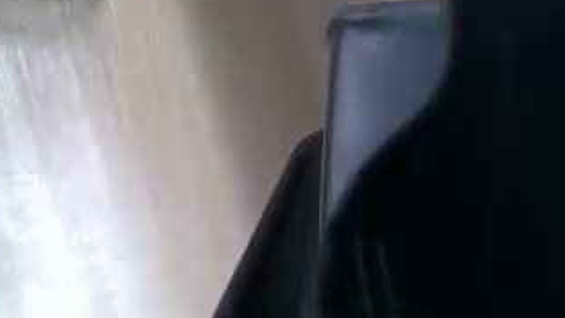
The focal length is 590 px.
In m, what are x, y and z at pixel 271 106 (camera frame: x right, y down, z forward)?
(-0.006, -0.038, 0.432)

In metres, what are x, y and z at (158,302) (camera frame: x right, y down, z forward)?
(-0.069, 0.083, 0.348)

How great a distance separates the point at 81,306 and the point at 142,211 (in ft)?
0.201

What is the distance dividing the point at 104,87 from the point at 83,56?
0.064 ft

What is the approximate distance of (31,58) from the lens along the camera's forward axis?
1.077 ft

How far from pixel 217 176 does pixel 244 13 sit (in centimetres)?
12.3

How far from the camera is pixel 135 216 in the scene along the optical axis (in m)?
0.349

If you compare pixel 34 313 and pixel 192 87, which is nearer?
pixel 34 313

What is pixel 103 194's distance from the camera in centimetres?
34.0

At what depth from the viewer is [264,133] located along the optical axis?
42.2cm

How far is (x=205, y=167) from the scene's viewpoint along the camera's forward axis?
0.386 m

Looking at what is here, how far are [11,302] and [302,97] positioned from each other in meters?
0.241

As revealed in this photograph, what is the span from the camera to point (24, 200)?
12.33 inches

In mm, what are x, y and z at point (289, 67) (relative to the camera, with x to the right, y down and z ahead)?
(7, -69, 450)

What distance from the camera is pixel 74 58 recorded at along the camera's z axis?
34.3cm

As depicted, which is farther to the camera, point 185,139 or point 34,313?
point 185,139

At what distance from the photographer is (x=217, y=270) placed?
378 mm

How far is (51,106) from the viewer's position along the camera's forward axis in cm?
33.0

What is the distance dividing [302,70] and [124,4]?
0.143m
